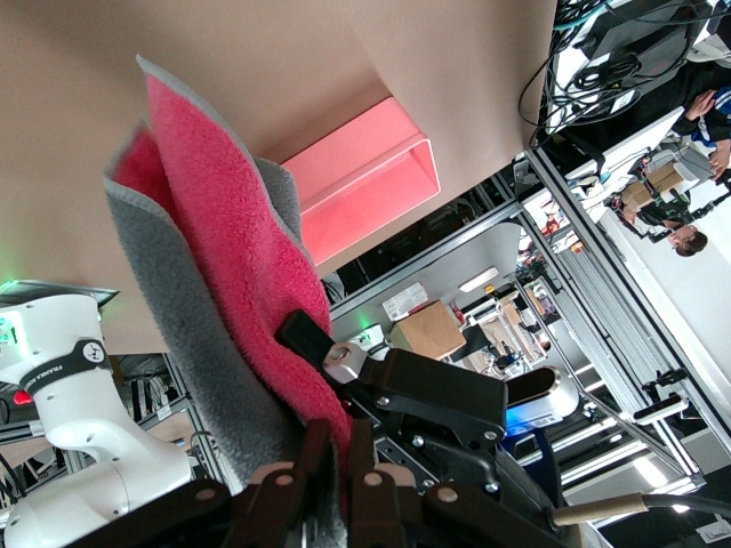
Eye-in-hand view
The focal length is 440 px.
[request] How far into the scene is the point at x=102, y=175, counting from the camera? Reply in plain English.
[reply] The point at x=102, y=175 sits about 58.4 cm away.
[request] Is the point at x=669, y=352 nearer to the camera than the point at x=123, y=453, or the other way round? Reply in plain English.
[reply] The point at x=123, y=453, it seems.
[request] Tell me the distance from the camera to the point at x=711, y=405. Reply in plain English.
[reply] The camera is 108.0 cm from the point at x=711, y=405.
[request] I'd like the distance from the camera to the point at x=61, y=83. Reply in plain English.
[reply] I'd estimate 44.5 cm.
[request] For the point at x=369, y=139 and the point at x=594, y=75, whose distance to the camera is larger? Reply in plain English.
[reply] Farther: the point at x=594, y=75
